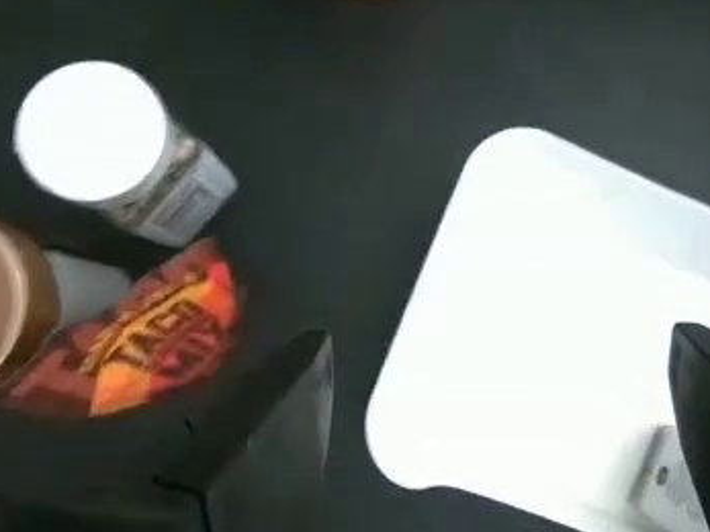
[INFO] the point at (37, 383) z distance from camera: 210 mm
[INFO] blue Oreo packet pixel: Blue Oreo packet not visible
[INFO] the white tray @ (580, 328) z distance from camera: 308 mm
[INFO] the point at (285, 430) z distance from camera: 88 mm
